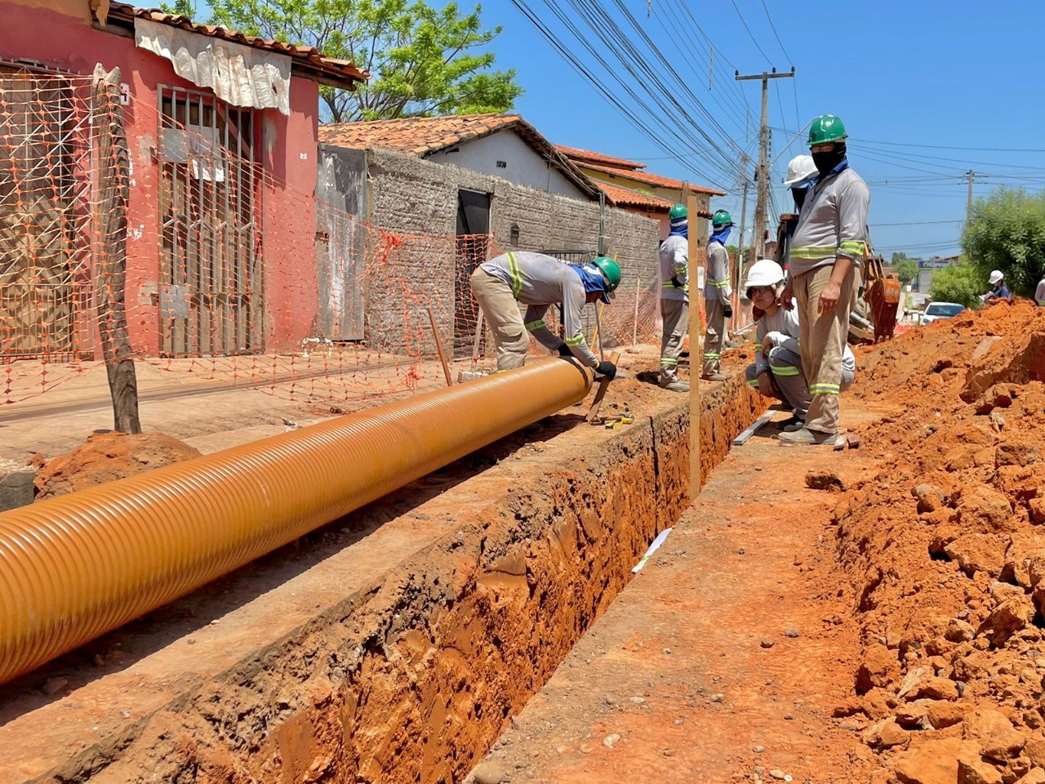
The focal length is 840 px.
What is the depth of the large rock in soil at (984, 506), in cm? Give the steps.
Opposite edges: (956, 509), (1012, 509)
Physical span ≈ 20.8 cm
Span in the image = 1012 - 956 = 56 px
Depth = focal length × physical span / span in the image = 840 × 20.8 / 56 = 312.0 cm
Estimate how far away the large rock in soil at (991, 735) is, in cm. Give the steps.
Opposite edges: (970, 714), (1016, 756)
Physical span ≈ 14.8 cm
Span in the image = √((1016 - 970)² + (756 - 714)²) = 62 px
Depth = focal length × physical span / span in the image = 840 × 14.8 / 62 = 200.5 cm
